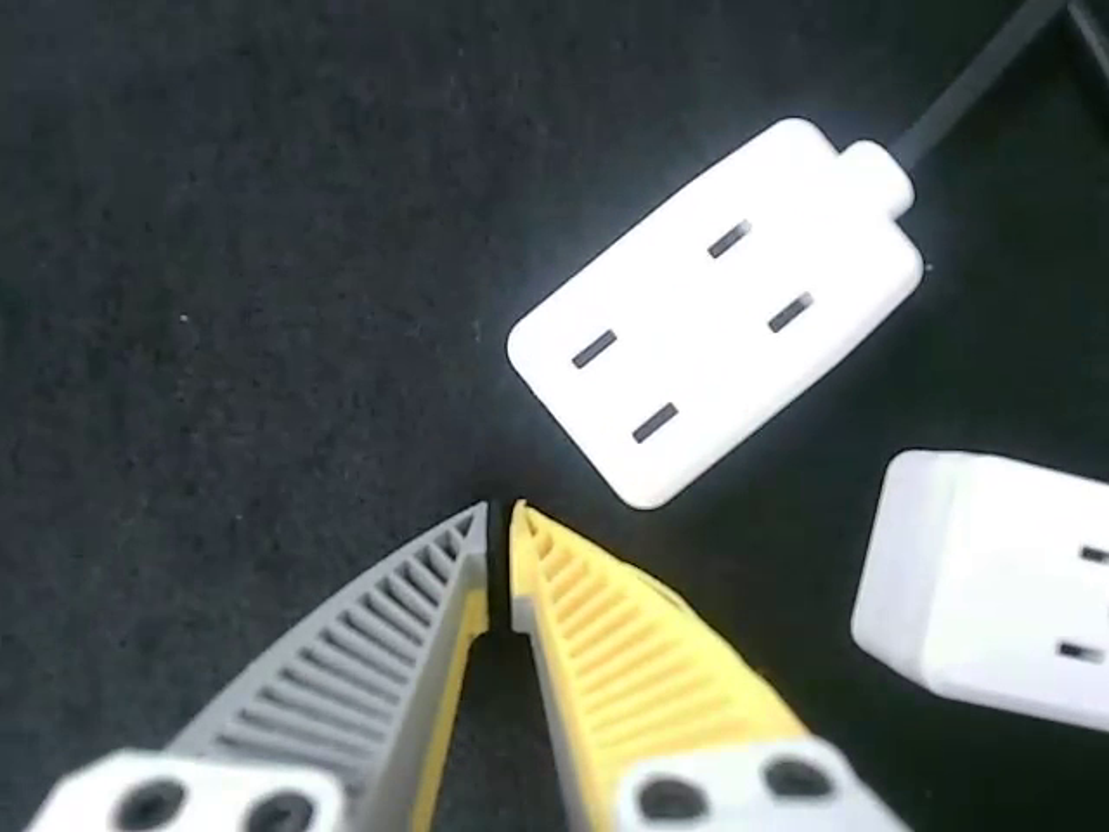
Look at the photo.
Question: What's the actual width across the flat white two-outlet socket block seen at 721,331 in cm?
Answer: about 2.9 cm

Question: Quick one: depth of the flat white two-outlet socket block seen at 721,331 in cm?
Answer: about 9.7 cm

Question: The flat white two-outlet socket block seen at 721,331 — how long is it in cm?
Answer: about 5.5 cm

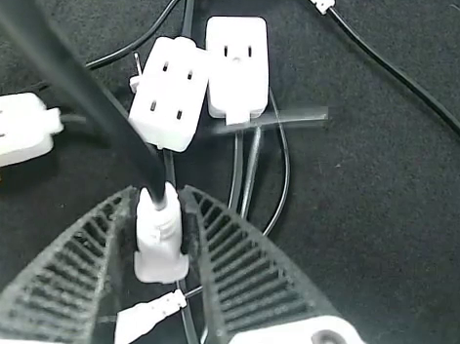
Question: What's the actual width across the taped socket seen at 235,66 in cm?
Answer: about 2.8 cm

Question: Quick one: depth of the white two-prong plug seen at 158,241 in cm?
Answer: about 11.9 cm

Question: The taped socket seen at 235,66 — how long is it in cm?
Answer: about 5.4 cm

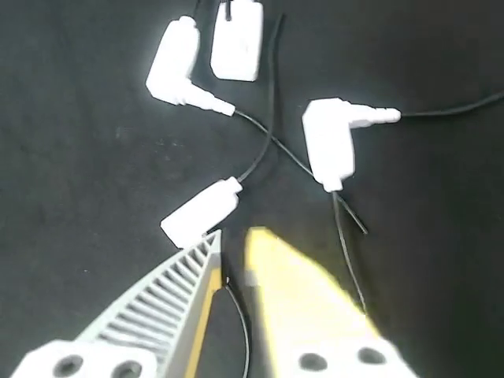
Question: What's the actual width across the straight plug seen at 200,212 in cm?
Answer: about 2.3 cm

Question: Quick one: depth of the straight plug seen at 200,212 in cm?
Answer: about 22.6 cm

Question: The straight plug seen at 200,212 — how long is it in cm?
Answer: about 5.7 cm

